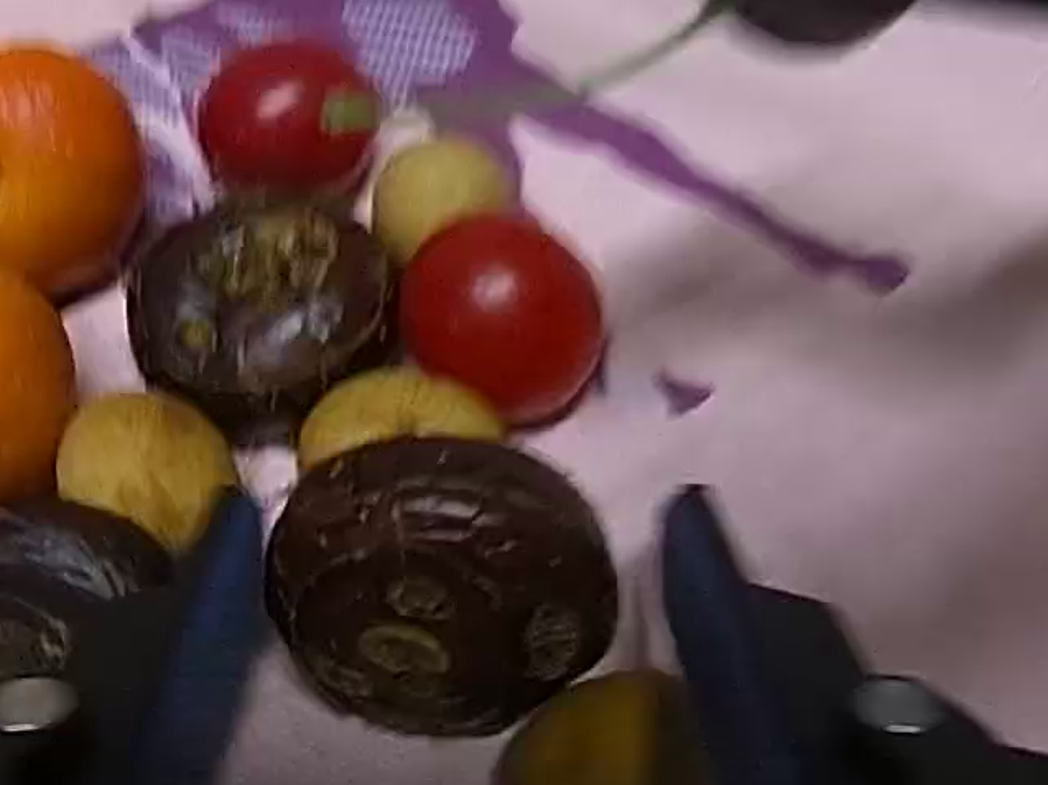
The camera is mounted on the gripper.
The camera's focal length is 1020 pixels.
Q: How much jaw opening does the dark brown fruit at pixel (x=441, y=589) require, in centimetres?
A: 4.0 cm.
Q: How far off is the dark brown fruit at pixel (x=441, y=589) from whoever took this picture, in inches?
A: 4.1 in.
